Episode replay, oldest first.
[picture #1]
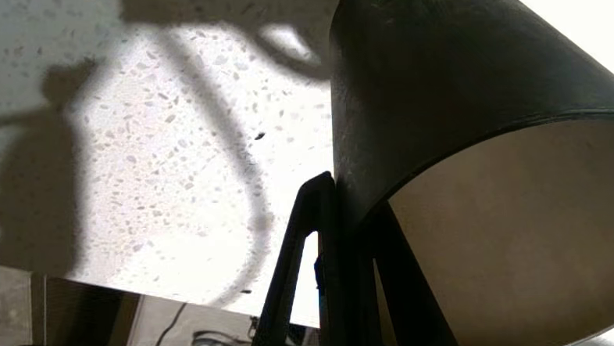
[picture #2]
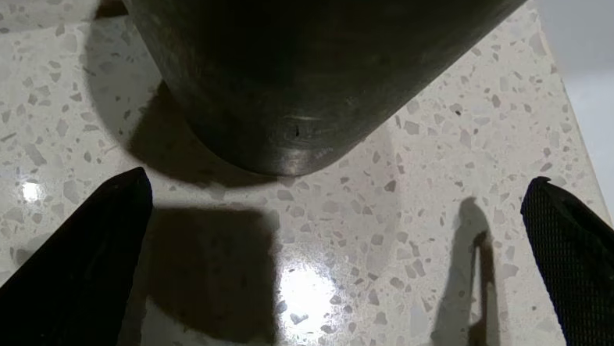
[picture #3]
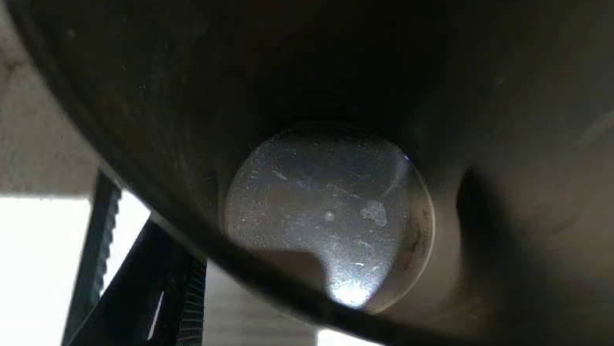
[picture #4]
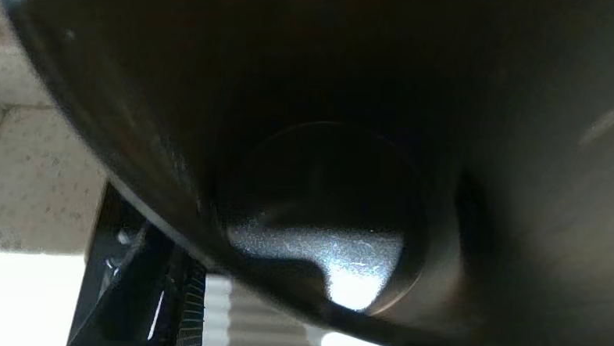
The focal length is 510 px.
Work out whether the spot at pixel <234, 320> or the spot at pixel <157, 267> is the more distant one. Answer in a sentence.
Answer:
Comparing the spot at pixel <234, 320> with the spot at pixel <157, 267>, the object at greater depth is the spot at pixel <234, 320>.
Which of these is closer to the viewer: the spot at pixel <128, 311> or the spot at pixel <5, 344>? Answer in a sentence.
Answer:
From the camera's viewpoint, the closer of the spot at pixel <128, 311> and the spot at pixel <5, 344> is the spot at pixel <128, 311>.
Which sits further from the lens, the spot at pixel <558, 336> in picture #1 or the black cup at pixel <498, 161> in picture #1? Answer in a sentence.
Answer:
Checking the black cup at pixel <498, 161> in picture #1 against the spot at pixel <558, 336> in picture #1, the farther from the camera turns out to be the black cup at pixel <498, 161> in picture #1.
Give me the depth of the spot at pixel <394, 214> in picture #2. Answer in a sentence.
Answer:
Relative to the camera, the spot at pixel <394, 214> in picture #2 sits at a depth of 0.148 metres.
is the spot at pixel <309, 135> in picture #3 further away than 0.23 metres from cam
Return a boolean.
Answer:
False
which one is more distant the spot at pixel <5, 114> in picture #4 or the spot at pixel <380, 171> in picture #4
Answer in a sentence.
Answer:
Checking the spot at pixel <5, 114> in picture #4 against the spot at pixel <380, 171> in picture #4, the farther from the camera turns out to be the spot at pixel <5, 114> in picture #4.
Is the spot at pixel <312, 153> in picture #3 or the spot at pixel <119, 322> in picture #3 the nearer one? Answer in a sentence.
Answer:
Of the spot at pixel <119, 322> in picture #3 and the spot at pixel <312, 153> in picture #3, the one nearer the lens is the spot at pixel <119, 322> in picture #3.
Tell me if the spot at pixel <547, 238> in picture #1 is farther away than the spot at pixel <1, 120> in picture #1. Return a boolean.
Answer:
False
